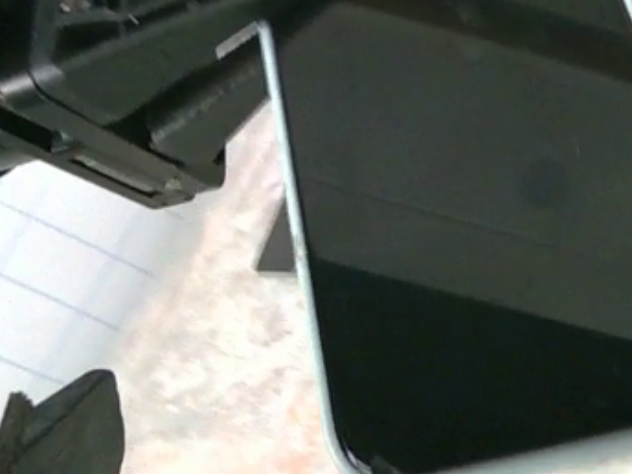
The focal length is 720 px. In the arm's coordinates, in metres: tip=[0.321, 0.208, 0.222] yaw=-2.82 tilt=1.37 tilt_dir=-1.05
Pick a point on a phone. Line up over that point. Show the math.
Phone: at (522, 263)
Going straight down, the gripper lands at: (517, 464)
Error right in the picture ≈ 0.011 m
Error up in the picture ≈ 0.027 m
Picture right, in the arm's axes = (cos(yaw), sin(yaw)) = (cos(-2.82), sin(-2.82)) = (-0.949, -0.316)
Picture up, in the arm's axes = (-sin(yaw), cos(yaw)) = (0.316, -0.949)
Move = error right × picture right + error up × picture up = 0.011 × (-0.949, -0.316) + 0.027 × (0.316, -0.949) = (-0.002, -0.029) m
New position = tip + move = (0.321, 0.208) + (-0.002, -0.029) = (0.319, 0.179) m
Length of the move = √((-0.002)² + (-0.029)²) = 0.029 m
Lined up already (within 0.02 m)? 0.029 ≥ 0.02, so no
